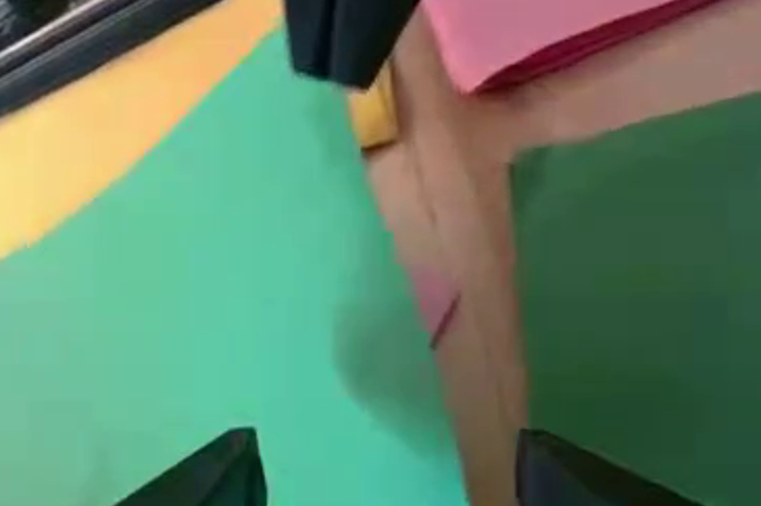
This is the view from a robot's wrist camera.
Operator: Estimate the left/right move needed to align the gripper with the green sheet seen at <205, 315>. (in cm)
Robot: Left: 5.6 centimetres
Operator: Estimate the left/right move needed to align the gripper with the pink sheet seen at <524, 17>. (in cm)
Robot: Right: 6.3 centimetres
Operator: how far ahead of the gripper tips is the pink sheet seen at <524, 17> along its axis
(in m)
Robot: 0.189 metres
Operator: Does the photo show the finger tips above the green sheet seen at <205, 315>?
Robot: No
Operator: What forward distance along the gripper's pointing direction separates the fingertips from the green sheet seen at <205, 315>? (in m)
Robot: 0.133 metres
